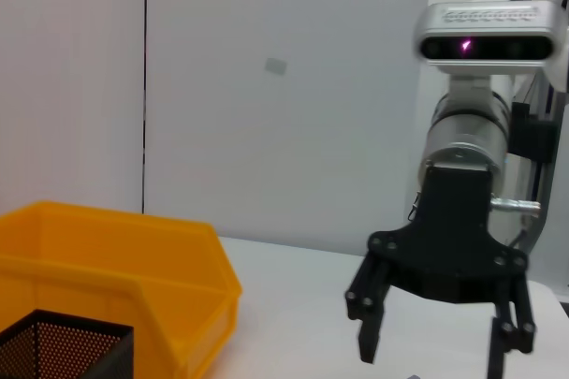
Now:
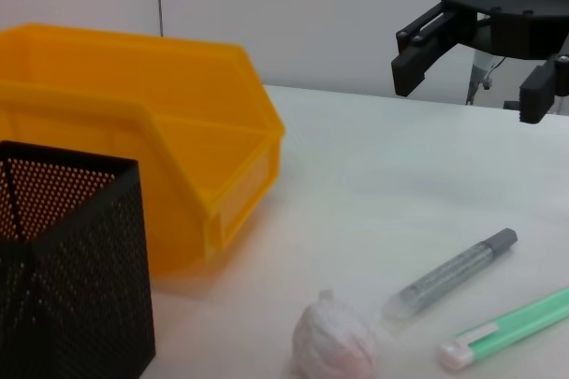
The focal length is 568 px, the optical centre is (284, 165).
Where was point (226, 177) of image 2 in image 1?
[192, 328]
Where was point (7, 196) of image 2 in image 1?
[32, 350]
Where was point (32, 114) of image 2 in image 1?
[51, 284]
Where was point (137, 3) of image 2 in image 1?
[125, 169]
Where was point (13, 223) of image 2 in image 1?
[34, 370]
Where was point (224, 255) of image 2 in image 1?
out of view
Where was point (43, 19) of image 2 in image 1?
[49, 189]
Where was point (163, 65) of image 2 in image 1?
[148, 237]
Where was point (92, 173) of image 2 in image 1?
[98, 335]
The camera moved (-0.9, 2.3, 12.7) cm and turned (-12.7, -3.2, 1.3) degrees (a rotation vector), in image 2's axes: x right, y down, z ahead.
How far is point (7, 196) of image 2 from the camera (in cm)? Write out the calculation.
Match in image 1: (32, 350)
Lens distortion: small
With the camera's turn undone = (32, 350) rotated by (12.7, 3.2, -1.3) degrees = (82, 220)
Shift in x = 82 - 7 = 75 px
Pixels from centre = 82 - 284 = -202 px
Depth = (focal length * move right - pixels from centre * move ahead) / shift = (568 * (-0.9) - (-202) * 12.7) / 75 = (-511.2 - (-2565.4)) / 75 = 2054.2 / 75 = 27.4 cm
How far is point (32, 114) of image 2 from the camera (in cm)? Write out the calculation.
Match in image 1: (51, 284)
Lens distortion: small
With the camera's turn undone = (51, 284) rotated by (12.7, 3.2, -1.3) degrees = (93, 160)
Shift in x = 93 - 32 = 61 px
Pixels from centre = 93 - 284 = -191 px
Depth = (focal length * move right - pixels from centre * move ahead) / shift = (568 * (-0.9) - (-191) * 12.7) / 61 = (-511.2 - (-2425.7)) / 61 = 1914.5 / 61 = 31.4 cm
